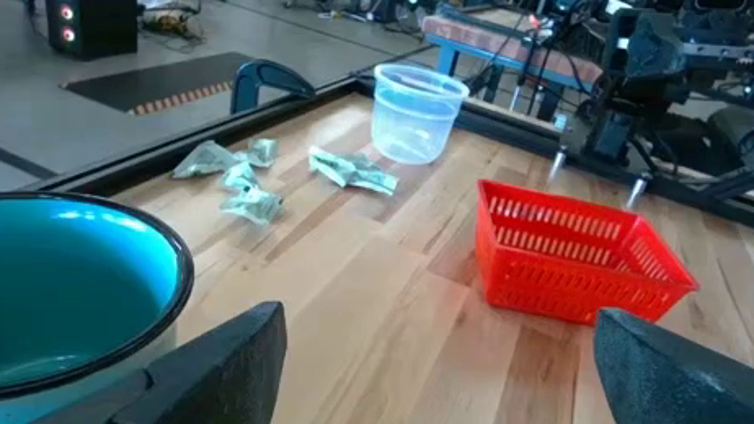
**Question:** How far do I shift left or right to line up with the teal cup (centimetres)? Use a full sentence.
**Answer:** The TCP must translate sideways to align with the teal cup, by 17.0 cm to the left.

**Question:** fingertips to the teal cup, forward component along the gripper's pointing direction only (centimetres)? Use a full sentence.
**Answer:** Looking down the gripper's axis, the fingertips are behind the teal cup by 11.2 cm.

